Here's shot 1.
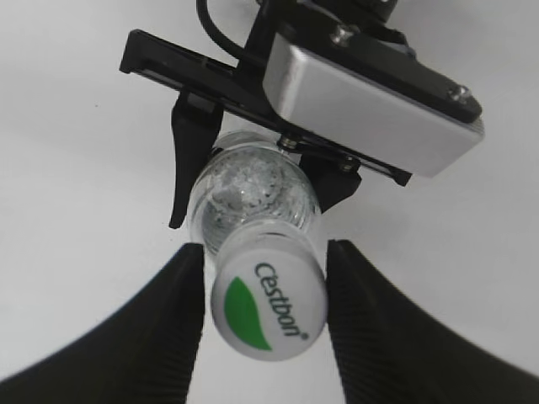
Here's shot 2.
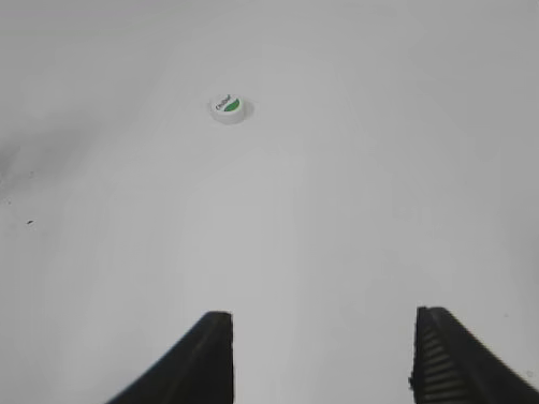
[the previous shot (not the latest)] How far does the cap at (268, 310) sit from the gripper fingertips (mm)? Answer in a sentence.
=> From the fingertips, the distance to the cap at (268, 310) comes to 16 millimeters.
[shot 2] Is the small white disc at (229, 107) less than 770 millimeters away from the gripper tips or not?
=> Yes
